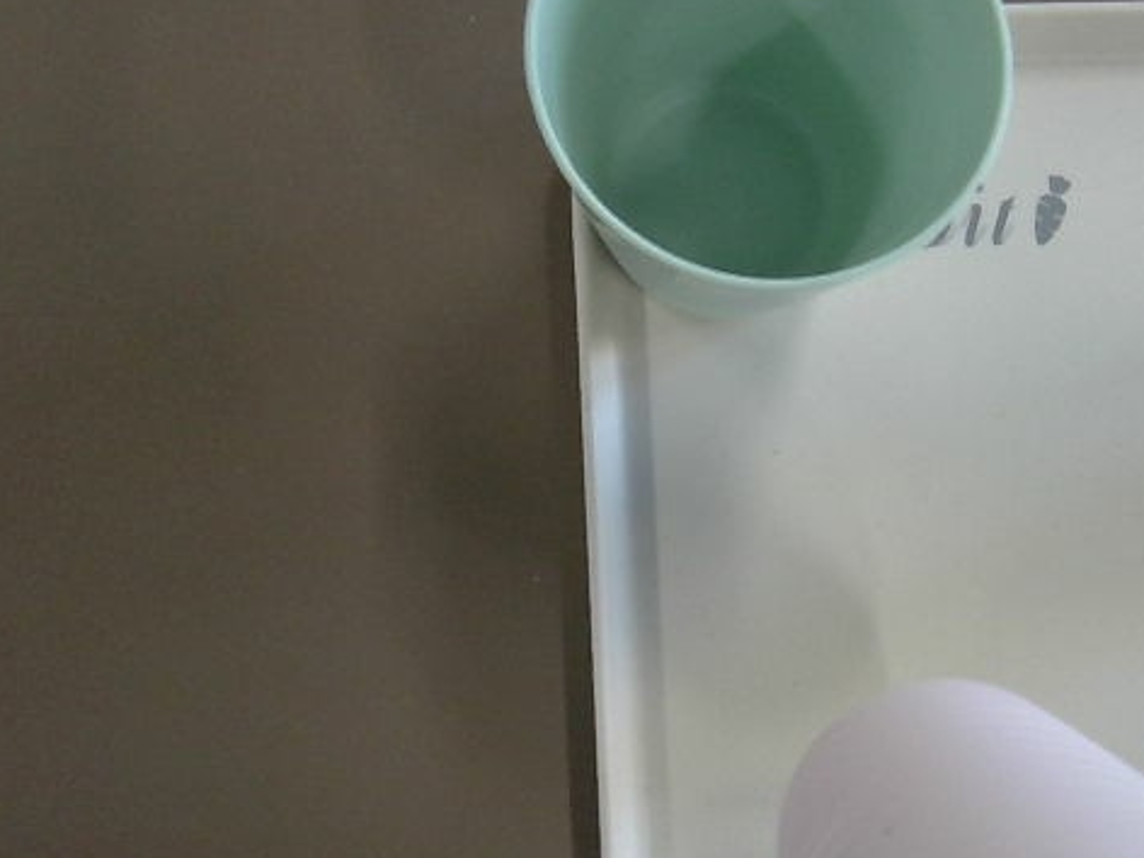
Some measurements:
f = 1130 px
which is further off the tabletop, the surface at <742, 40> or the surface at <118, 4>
the surface at <742, 40>

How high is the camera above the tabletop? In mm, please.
around 255mm

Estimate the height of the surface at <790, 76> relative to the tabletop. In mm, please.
around 16mm

